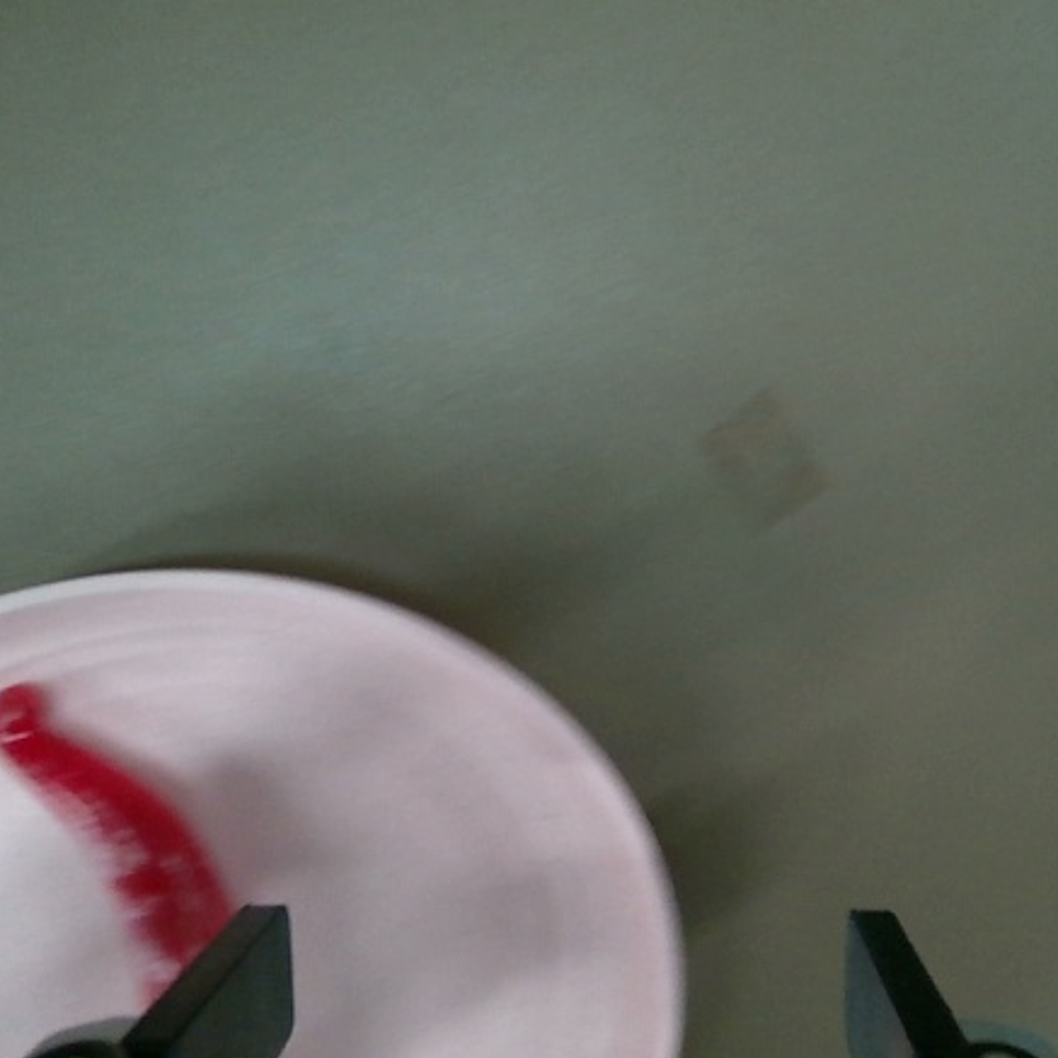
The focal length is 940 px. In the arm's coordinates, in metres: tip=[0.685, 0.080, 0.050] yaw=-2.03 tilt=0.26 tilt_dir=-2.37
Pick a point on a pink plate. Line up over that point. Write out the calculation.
Pink plate: at (374, 780)
Going straight down, the gripper lands at: (534, 818)
Gap right in the picture ≈ -0.034 m
Gap up in the picture ≈ 0.010 m
Picture right, in the arm's axes = (cos(yaw), sin(yaw)) = (cos(-2.03), sin(-2.03)) = (-0.443, -0.896)
Picture up, in the arm's axes = (-sin(yaw), cos(yaw)) = (0.896, -0.443)
Move = gap right × picture right + gap up × picture up = -0.034 × (-0.443, -0.896) + 0.010 × (0.896, -0.443) = (0.024, 0.026) m
Goal = tip + move = (0.685, 0.080) + (0.024, 0.026) = (0.709, 0.106) m
Length of the move = √(0.024² + 0.026²) = 0.035 m
Lined up already (within 0.02 m)? 0.035 ≥ 0.02, so no
